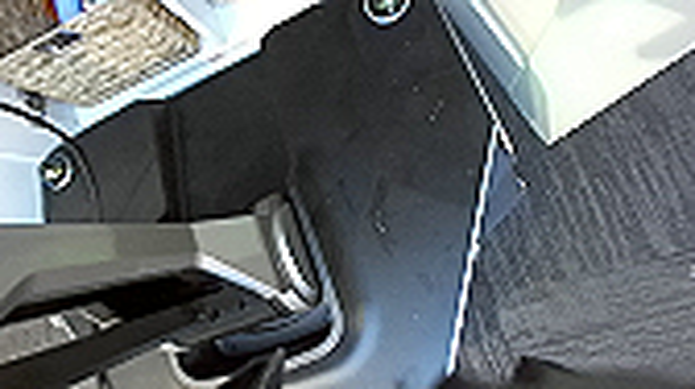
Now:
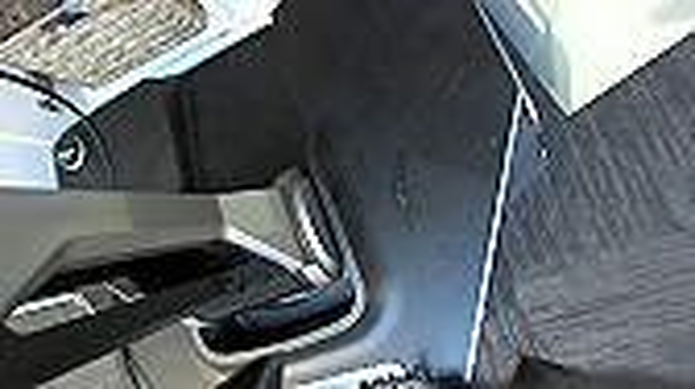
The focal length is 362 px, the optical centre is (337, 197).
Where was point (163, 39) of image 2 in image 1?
[157, 60]
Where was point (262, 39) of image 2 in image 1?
[253, 64]
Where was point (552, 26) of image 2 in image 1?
[530, 63]
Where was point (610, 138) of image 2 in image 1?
[589, 168]
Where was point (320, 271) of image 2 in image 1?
[299, 299]
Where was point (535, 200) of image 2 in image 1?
[518, 227]
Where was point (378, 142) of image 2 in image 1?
[359, 170]
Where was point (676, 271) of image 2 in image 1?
[655, 299]
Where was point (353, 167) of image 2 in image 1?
[334, 193]
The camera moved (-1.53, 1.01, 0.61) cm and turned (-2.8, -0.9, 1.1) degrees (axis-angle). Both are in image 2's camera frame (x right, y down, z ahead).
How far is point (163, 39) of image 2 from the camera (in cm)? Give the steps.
In image 1: (157, 60)
Lens distortion: small
With the camera's turn undone = (157, 60) rotated by (2.8, 0.9, -1.1) degrees = (158, 44)
Shift in x = 158 - 163 = -5 px, too small to triangulate
Depth by eye ≈ 68.1 cm
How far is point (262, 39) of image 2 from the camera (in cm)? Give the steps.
In image 1: (253, 64)
Lens distortion: small
With the camera's turn undone = (253, 64) rotated by (2.8, 0.9, -1.1) degrees = (255, 46)
Shift in x = 255 - 262 = -7 px, too small to triangulate
Depth by eye ≈ 52.5 cm
